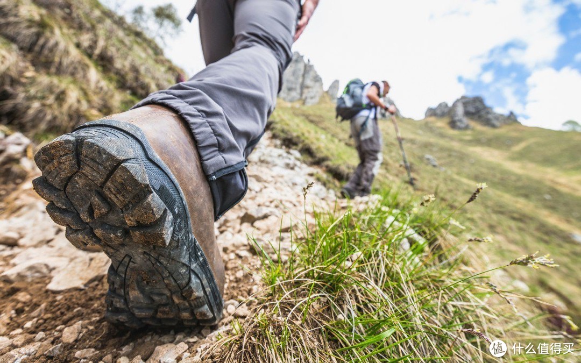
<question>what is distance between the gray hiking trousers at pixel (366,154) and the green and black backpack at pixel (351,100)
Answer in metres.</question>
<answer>approx 0.724 m</answer>
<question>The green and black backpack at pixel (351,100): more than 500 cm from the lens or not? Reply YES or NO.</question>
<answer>NO.</answer>
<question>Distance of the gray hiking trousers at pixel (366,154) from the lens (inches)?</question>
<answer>Somewhere near 129.5 in.</answer>
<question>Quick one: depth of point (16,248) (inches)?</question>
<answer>About 53.7 in from the camera.</answer>
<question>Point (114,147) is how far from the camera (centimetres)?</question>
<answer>The depth is 77.4 cm.</answer>
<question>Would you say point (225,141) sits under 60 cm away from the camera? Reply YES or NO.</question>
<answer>NO.</answer>
